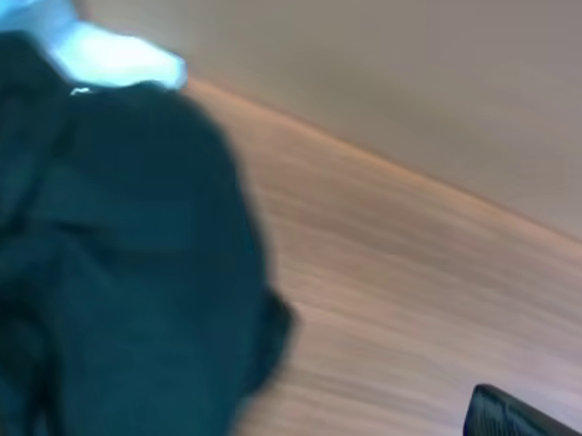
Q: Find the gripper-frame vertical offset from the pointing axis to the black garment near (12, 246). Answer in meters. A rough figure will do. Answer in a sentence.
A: In the gripper's own frame, the vertical correction needed to align with the black garment near (12, 246) is 0.05 m down.
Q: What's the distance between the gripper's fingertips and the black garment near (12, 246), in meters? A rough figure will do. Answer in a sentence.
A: The black garment sits 0.21 m from the gripper's fingertips.
